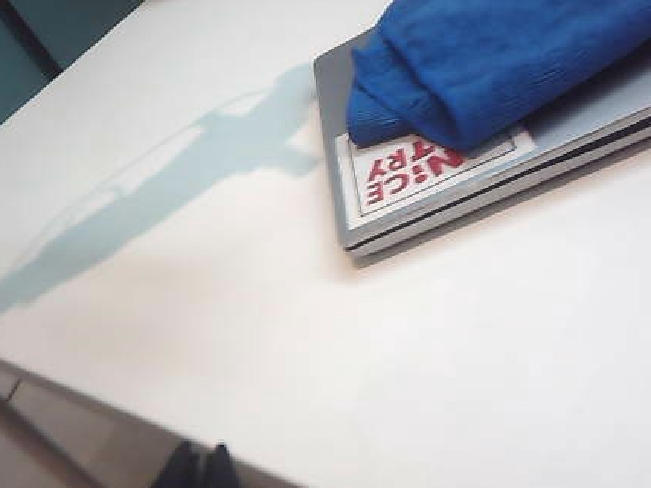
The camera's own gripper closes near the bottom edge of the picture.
The axial distance from the jaws to the blue rag located at (x=476, y=46) is 30.2 centimetres.
The left/right displacement of the blue rag located at (x=476, y=46) relative to the tool tip is 11.4 centimetres to the right.
